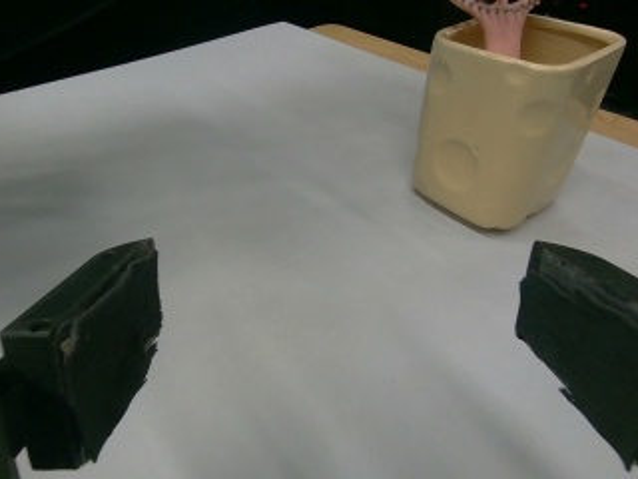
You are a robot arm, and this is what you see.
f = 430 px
Looking through the camera, the spot at (615, 162) is about 35.1 cm away.
Looking through the camera, the spot at (621, 250) is about 27.7 cm away.
Looking through the camera, the spot at (38, 422) is about 6.0 cm away.
Looking through the camera, the spot at (264, 426) is about 19.3 cm away.
